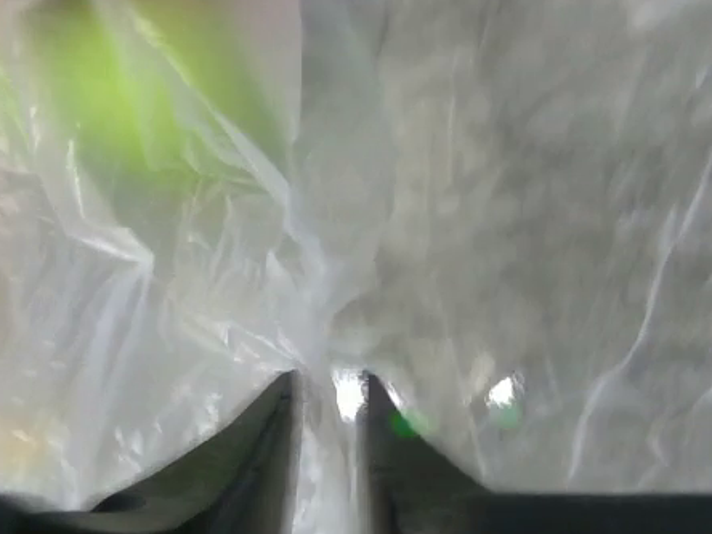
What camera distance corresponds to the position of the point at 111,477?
0.355 metres

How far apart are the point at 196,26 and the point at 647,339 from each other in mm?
233

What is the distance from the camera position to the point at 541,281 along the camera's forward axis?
242mm

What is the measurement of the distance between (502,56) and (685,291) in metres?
0.108

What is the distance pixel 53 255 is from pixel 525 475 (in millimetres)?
276

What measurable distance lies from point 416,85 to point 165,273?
155mm

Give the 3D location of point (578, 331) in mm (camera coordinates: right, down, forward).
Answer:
(84, 24, 238)

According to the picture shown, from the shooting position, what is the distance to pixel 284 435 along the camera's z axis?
0.107m

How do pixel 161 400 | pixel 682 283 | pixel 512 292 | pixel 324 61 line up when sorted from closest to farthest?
pixel 682 283
pixel 512 292
pixel 324 61
pixel 161 400

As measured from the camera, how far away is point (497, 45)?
0.241 m

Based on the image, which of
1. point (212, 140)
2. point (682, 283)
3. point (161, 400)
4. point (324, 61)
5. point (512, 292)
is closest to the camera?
point (682, 283)

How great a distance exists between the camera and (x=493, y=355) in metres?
0.253

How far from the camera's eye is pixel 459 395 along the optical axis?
0.855 ft

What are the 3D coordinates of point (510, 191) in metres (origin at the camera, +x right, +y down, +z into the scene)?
(0.059, -0.029, 0.244)

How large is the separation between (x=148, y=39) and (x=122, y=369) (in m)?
0.171

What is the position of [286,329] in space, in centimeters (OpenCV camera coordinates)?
(-3.2, 2.9, 28.9)

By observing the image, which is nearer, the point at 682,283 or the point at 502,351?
the point at 682,283

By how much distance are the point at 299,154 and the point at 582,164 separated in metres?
0.118

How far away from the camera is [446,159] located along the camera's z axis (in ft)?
0.832

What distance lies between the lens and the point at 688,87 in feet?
0.707

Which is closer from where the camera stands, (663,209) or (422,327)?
(663,209)

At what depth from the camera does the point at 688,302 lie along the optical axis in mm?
221

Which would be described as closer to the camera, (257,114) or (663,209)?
(663,209)
